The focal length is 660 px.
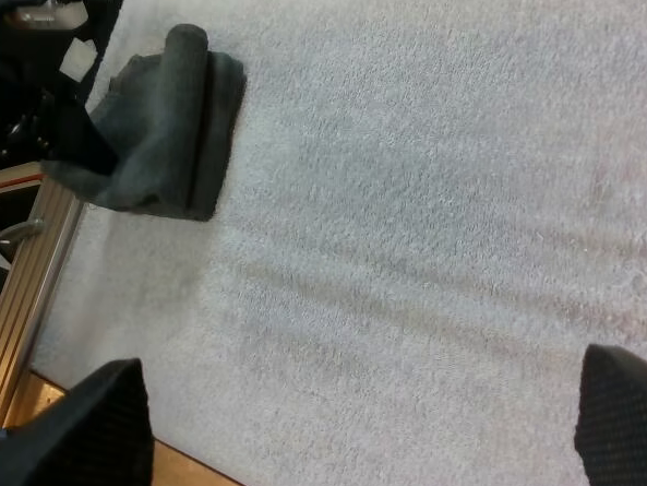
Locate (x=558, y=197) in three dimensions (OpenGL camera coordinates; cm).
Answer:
(13.7, 2.7, -39.0)

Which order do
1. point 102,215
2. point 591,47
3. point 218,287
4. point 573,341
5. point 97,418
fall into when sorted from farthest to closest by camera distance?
point 102,215 > point 218,287 > point 591,47 > point 573,341 > point 97,418

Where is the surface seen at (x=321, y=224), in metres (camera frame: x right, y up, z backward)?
(-0.002, 0.014, -0.493)

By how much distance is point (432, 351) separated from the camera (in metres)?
0.409

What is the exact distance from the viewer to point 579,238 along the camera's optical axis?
14.76 inches

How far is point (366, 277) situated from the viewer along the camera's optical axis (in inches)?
17.91

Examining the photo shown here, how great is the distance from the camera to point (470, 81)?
1.480ft

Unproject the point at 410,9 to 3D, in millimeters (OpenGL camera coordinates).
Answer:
(65, 175, -503)

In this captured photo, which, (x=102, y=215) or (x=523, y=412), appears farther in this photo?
(x=102, y=215)

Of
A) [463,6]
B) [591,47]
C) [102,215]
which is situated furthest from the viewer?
[102,215]

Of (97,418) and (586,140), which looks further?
(586,140)

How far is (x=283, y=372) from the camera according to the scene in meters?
0.474

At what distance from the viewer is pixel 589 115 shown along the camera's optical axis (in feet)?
1.291

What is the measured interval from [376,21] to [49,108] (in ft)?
0.841

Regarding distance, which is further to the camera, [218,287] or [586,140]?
[218,287]

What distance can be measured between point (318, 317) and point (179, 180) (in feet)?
0.582

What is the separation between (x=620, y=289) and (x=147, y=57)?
0.476 m

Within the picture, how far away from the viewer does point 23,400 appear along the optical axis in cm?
66.1

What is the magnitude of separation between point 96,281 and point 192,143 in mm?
184

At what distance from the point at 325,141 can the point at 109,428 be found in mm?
436

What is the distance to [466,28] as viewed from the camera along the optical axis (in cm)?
46.7

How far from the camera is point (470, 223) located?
419mm

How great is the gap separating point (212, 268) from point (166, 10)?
12.58 inches
